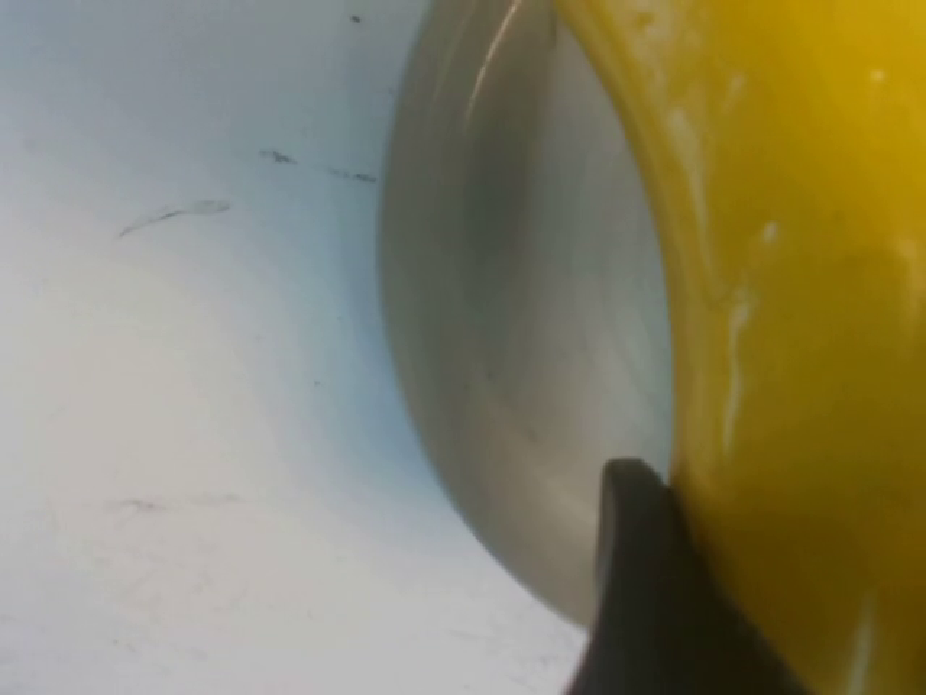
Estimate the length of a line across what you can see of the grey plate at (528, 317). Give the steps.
Real size ≈ 5.6 cm
Edge pixels: (388, 323), (664, 296)
Apparent size = sqrt((664 - 388)^2 + (323 - 296)^2) = 277 px
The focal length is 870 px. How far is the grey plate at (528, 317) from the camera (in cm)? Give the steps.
Depth = focal length * real size / apparent size = 870 * 5.6 / 277 = 17.6 cm
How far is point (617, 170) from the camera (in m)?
0.162
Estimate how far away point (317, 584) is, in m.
0.210
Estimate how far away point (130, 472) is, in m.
0.201
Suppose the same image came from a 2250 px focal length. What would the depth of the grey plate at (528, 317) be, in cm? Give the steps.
Depth = focal length * real size / apparent size = 2250 * 5.6 / 277 = 45.5 cm
